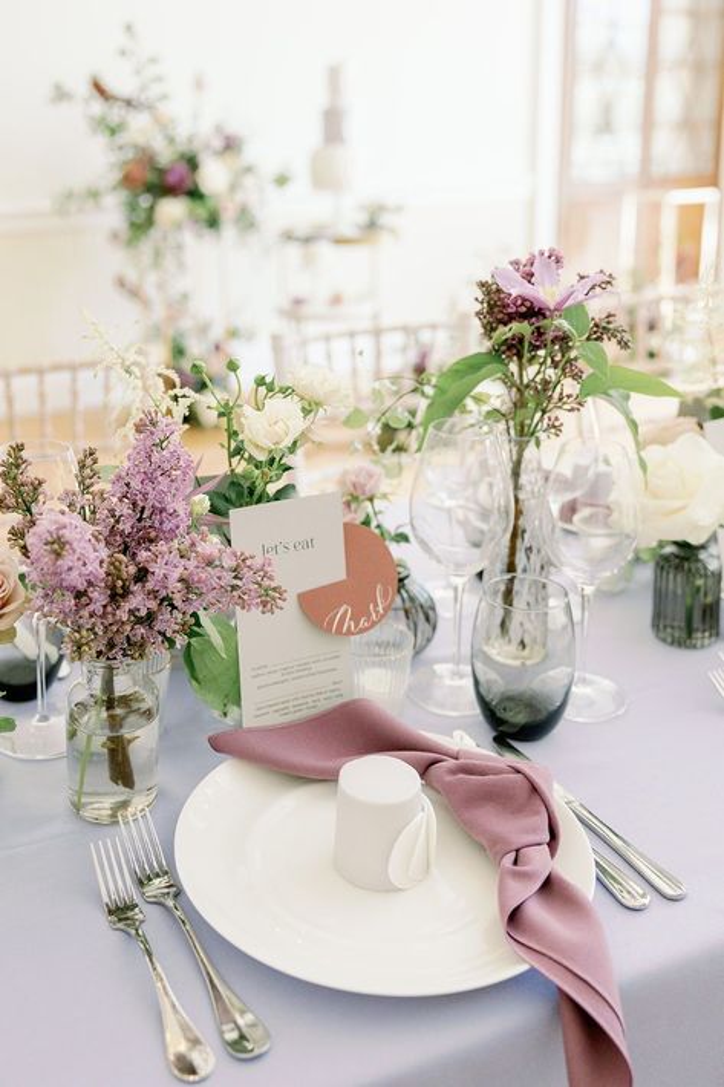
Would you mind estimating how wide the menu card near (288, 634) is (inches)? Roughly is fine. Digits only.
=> 3
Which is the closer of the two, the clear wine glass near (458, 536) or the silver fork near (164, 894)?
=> silver fork
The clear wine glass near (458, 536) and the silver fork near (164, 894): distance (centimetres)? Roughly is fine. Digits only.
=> 41
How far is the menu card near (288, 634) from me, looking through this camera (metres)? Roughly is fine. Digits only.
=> 1.37
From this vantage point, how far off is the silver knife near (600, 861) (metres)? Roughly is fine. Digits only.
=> 1.25
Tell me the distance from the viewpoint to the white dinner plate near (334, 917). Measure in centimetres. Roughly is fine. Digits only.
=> 117
